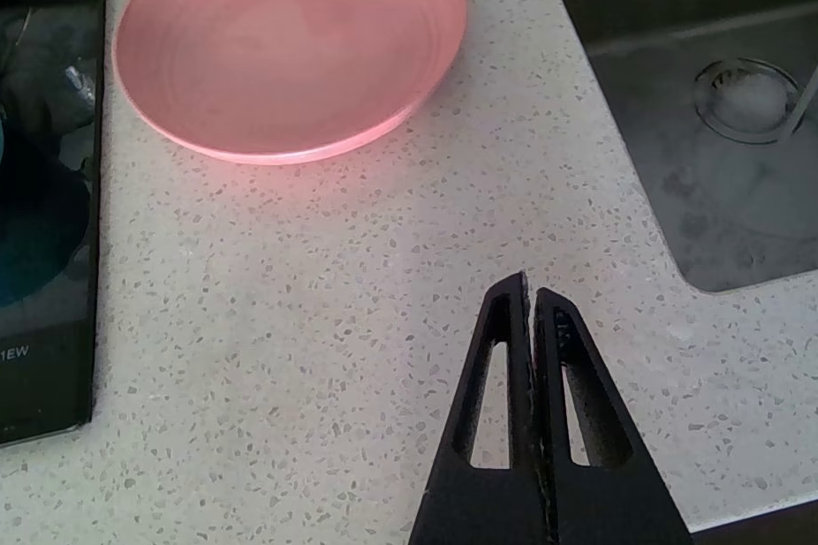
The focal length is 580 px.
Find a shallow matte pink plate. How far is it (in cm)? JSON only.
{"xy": [274, 79], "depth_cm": 34.2}
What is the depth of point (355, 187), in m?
0.308
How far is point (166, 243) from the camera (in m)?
0.297
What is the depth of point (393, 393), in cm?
26.5
